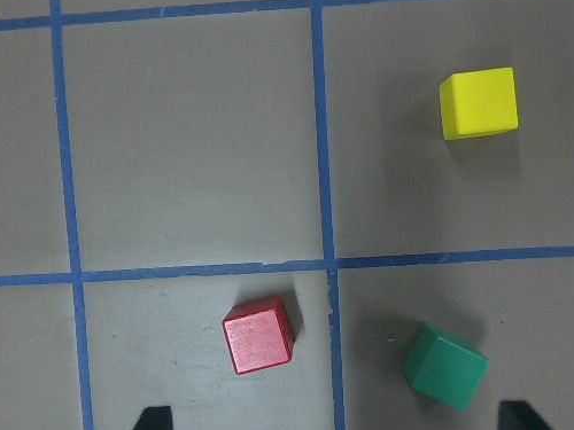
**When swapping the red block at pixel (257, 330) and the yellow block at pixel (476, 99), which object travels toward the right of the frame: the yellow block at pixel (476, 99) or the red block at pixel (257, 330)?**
the red block

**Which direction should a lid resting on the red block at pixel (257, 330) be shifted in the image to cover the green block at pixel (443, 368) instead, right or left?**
right

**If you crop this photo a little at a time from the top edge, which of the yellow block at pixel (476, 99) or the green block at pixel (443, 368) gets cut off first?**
the yellow block

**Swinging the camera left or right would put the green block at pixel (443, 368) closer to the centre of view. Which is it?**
right

